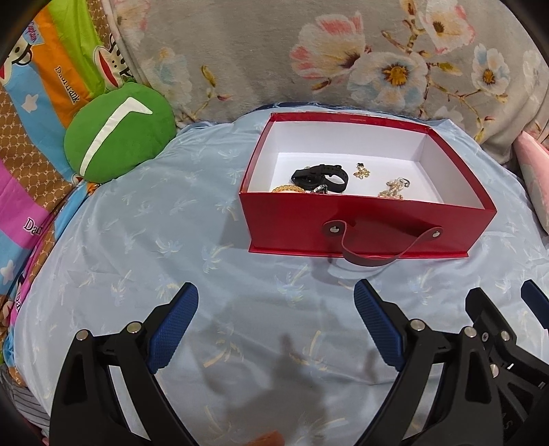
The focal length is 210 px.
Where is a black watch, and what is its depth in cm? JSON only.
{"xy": [321, 177], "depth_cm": 32.0}
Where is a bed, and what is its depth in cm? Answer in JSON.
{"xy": [137, 223], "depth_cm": 32.3}
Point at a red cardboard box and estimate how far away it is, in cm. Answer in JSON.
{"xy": [364, 220], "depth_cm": 20.1}
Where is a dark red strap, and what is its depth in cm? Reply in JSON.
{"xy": [366, 261], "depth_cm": 18.9}
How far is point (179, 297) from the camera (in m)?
0.092
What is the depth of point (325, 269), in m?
0.238
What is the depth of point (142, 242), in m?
0.290
